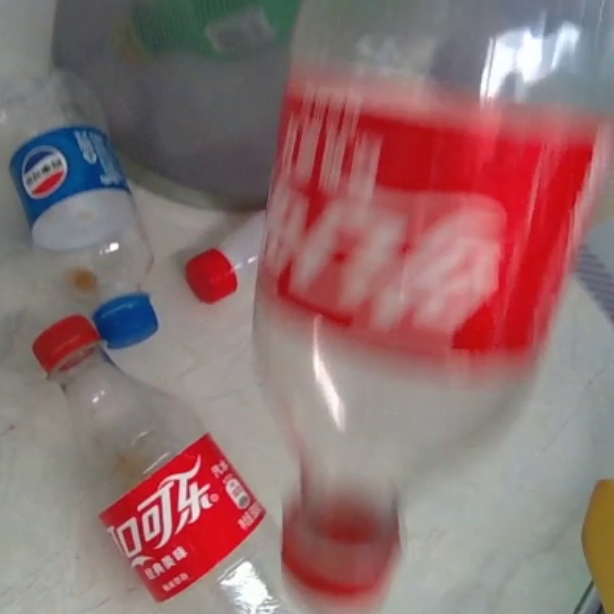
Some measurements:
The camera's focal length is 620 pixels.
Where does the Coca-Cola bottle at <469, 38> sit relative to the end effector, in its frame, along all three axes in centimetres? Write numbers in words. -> right: three centimetres, up: six centimetres and forward: four centimetres
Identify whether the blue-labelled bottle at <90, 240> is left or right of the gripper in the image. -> left
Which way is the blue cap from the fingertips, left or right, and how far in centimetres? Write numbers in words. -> left: seven centimetres
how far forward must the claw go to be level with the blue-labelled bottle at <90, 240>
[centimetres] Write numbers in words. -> twenty-two centimetres
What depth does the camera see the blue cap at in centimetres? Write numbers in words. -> thirty-one centimetres
